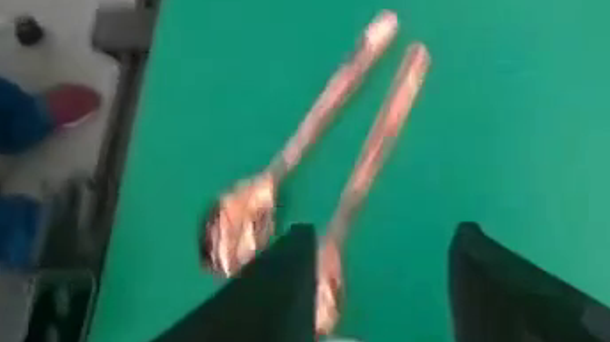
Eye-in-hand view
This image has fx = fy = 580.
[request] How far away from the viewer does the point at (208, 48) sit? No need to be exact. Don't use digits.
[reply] thirty-two centimetres
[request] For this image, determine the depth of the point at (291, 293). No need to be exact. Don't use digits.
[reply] eight centimetres
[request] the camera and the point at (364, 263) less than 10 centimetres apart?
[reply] no
